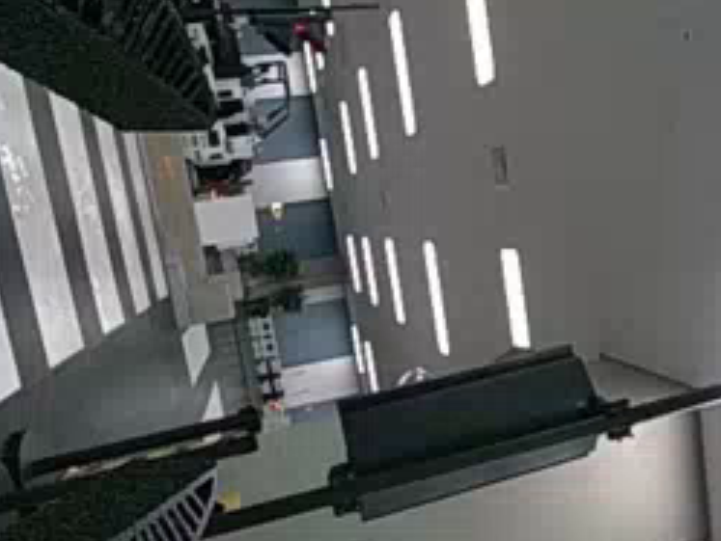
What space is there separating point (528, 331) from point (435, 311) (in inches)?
103.49

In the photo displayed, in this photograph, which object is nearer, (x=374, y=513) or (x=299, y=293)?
(x=374, y=513)

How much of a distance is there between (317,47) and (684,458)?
5.507 metres

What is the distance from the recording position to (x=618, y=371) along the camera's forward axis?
2.956m

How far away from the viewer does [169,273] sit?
6.598 m

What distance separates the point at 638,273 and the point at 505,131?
68.71 inches

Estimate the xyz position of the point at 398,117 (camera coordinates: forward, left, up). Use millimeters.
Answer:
(7259, -449, 1752)

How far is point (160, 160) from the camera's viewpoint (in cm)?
708.2

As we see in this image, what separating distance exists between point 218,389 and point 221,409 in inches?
11.24

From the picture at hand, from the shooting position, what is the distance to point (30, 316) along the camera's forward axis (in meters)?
2.982

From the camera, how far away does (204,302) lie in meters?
6.750

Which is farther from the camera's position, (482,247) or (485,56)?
(482,247)

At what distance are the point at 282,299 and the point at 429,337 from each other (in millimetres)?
8293

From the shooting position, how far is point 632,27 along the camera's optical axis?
2.567 metres

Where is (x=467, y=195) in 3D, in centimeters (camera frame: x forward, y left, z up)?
(522.4, -90.4, 63.0)

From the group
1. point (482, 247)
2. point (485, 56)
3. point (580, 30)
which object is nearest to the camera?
point (580, 30)

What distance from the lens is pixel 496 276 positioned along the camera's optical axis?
15.760 ft

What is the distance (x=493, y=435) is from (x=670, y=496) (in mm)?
1354

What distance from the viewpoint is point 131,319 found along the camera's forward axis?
475.6cm

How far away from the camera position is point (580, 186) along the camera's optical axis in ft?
10.660

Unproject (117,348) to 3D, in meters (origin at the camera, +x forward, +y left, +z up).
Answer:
(4.219, 1.525, -0.502)

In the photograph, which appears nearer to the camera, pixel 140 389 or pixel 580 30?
pixel 580 30

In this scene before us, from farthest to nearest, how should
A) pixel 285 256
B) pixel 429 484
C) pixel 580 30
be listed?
pixel 285 256
pixel 580 30
pixel 429 484
